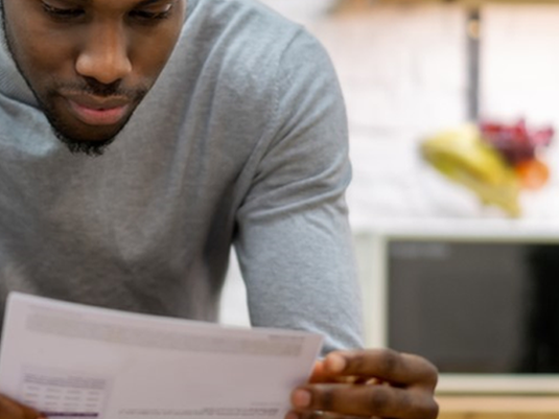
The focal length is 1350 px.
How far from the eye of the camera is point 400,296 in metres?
2.64

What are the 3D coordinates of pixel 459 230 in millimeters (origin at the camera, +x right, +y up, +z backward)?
(345, -40, -2622)

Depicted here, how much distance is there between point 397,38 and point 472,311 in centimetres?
73

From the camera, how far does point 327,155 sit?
58.5 inches

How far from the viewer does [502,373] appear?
2627mm

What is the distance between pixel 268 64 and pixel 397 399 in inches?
18.6

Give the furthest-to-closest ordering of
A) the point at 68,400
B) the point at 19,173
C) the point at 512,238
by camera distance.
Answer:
the point at 512,238 → the point at 19,173 → the point at 68,400

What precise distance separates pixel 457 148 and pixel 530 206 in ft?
1.00

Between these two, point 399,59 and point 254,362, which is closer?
point 254,362

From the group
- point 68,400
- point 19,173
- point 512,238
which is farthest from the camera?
point 512,238

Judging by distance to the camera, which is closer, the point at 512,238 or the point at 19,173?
the point at 19,173

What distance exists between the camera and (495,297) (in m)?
2.64

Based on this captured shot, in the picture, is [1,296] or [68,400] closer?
[68,400]

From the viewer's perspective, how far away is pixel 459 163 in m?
2.89

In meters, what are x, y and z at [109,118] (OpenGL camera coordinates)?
(-0.17, 0.09, -1.33)

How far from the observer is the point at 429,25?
3072 mm

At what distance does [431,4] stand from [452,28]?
0.08m

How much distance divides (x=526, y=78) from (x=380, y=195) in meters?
0.43

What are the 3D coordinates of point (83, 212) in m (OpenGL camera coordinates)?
(-0.22, 0.00, -1.49)

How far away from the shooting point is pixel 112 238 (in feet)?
4.91

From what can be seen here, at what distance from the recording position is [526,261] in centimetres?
264

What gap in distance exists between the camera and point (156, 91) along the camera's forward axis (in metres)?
1.52

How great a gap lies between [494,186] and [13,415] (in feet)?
6.22
